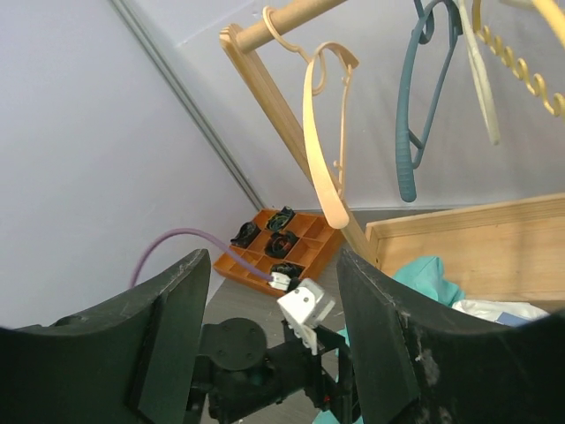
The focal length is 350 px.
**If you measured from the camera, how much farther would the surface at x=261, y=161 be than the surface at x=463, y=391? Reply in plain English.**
The surface at x=261, y=161 is 103.0 cm farther back.

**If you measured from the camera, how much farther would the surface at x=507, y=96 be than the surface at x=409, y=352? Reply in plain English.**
The surface at x=507, y=96 is 54.9 cm farther back.

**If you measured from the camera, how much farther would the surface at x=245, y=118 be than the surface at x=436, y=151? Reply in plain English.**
The surface at x=245, y=118 is 22.0 cm farther back.

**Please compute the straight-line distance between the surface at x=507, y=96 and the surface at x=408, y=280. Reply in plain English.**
Estimated: 38.3 cm.

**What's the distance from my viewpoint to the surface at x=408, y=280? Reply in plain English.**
I'd estimate 55.9 cm.

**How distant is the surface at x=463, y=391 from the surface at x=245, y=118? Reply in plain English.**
Roughly 98.5 cm.

